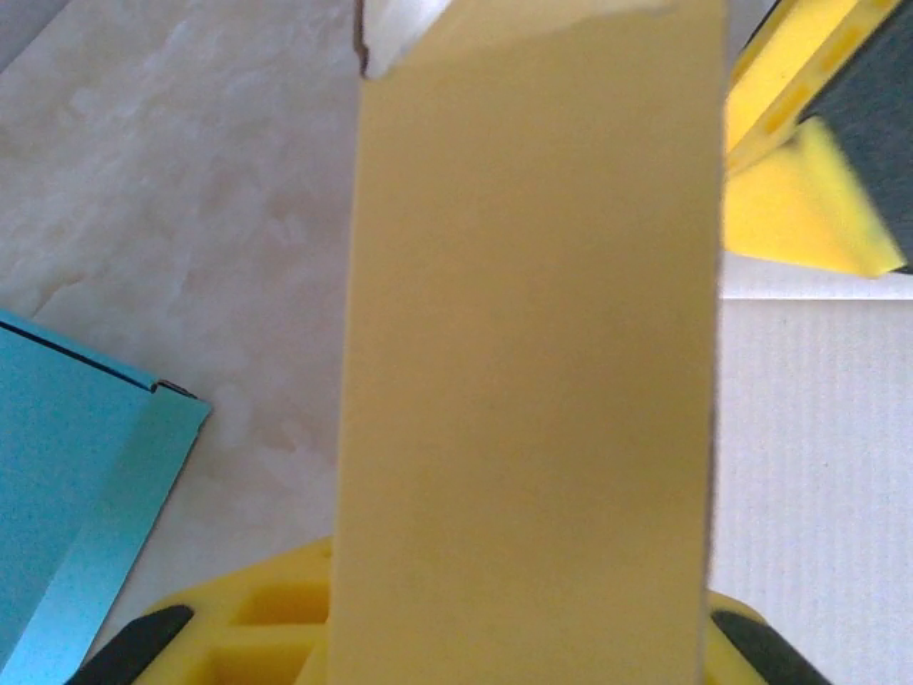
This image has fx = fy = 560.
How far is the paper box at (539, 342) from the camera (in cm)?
4.7
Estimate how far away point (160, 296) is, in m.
0.240
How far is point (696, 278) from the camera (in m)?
0.046
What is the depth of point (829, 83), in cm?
9.0
